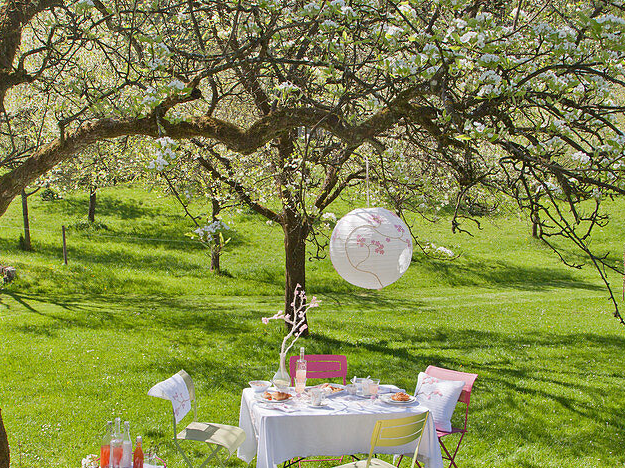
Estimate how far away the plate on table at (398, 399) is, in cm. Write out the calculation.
Endpoints: (384, 402), (413, 395)
True size ≈ 28.6 cm
Apparent size = sqrt((413 - 384)^2 + (402 - 395)^2) = 30 px
Focal length ≈ 670 px
Depth = focal length * true size / apparent size = 670 * 28.6 / 30 = 638.7 cm
